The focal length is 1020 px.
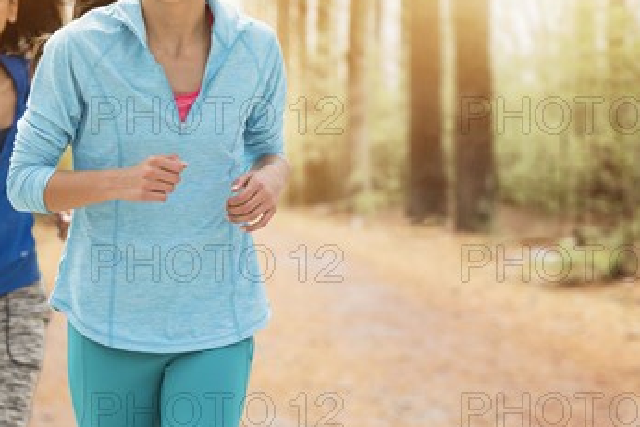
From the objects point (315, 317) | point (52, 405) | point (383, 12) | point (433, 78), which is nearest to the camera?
point (52, 405)

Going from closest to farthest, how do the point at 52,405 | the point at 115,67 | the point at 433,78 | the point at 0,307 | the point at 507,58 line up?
the point at 115,67 → the point at 0,307 → the point at 52,405 → the point at 433,78 → the point at 507,58

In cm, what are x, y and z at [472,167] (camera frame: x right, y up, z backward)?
(261, 80, -1758)

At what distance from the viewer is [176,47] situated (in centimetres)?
277

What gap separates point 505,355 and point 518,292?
311 cm

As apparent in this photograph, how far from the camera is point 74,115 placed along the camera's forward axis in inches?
103

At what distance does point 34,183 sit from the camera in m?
2.55

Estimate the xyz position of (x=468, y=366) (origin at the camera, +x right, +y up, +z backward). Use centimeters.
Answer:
(118, -121, -821)

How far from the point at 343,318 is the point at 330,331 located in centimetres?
67

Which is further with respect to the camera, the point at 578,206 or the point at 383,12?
the point at 383,12

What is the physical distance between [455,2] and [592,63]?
4766 mm

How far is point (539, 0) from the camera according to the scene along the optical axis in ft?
79.9

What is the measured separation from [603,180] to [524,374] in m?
6.86

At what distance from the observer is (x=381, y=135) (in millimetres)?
26744

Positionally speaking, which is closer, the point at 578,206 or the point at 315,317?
the point at 315,317

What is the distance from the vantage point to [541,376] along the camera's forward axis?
790 cm

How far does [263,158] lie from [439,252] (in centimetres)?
1310

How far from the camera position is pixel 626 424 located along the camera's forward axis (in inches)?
261

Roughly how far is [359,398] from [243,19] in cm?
478

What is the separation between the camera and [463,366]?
821cm

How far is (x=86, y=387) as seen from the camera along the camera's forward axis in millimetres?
2730

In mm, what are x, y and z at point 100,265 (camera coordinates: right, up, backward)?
(-585, -138, -2703)

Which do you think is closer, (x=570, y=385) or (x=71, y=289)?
(x=71, y=289)
